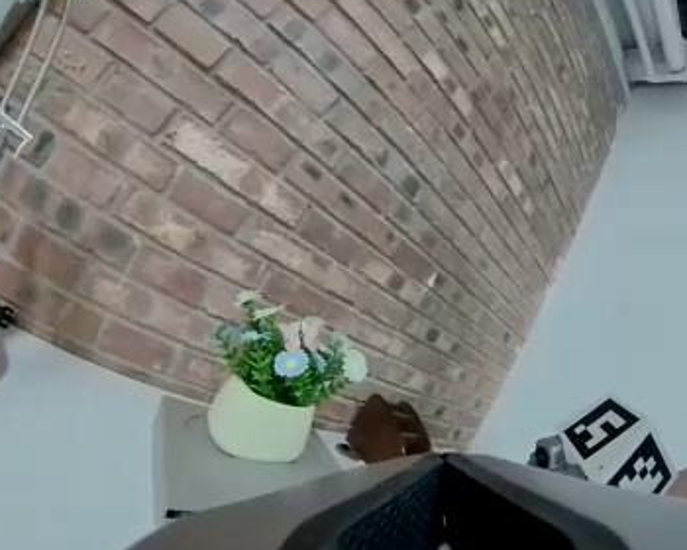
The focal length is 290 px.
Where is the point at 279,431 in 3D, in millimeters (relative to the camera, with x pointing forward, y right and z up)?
(332, -83, -179)

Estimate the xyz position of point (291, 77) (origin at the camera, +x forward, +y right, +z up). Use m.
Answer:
(0.450, -0.096, 0.309)

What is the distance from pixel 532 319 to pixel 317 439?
827 mm

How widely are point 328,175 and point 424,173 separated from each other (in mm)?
204

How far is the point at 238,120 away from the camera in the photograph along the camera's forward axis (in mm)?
437

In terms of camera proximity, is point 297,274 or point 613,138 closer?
point 297,274

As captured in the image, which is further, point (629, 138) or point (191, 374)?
point (629, 138)

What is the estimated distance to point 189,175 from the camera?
426 mm

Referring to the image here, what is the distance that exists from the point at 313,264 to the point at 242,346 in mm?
216

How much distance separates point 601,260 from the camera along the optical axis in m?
0.784

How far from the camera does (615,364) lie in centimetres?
61.3

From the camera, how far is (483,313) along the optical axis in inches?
29.41

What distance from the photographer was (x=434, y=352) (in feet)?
2.262

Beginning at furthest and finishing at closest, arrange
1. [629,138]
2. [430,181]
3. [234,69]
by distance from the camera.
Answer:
1. [629,138]
2. [430,181]
3. [234,69]

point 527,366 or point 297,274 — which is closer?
point 297,274

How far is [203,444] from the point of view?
307 mm

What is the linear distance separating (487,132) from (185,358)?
30.26 inches

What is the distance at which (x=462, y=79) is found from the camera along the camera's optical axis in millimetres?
571

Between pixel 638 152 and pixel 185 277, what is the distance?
1578 mm

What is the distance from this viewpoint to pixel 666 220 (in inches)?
25.21

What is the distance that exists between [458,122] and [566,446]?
64.7 centimetres

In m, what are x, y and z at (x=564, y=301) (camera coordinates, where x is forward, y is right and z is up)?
(0.830, 0.750, -0.078)

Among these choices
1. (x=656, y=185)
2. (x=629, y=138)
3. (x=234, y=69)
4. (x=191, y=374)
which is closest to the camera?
(x=234, y=69)
